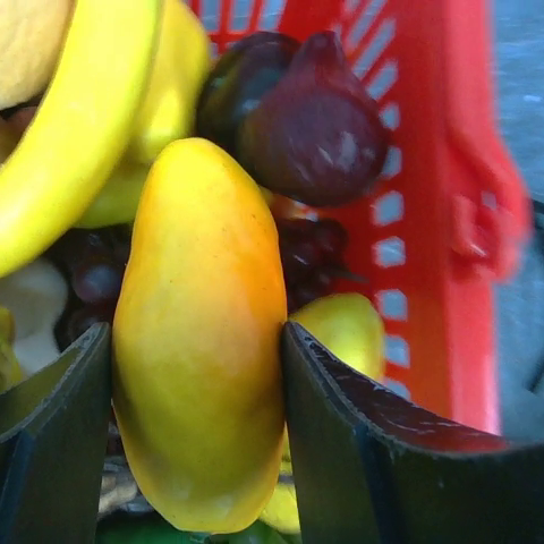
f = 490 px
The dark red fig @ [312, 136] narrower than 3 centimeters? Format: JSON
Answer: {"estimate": false}
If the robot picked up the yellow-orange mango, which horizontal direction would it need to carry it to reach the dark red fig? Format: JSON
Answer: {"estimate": "right"}
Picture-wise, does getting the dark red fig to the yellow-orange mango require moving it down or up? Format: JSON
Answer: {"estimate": "down"}
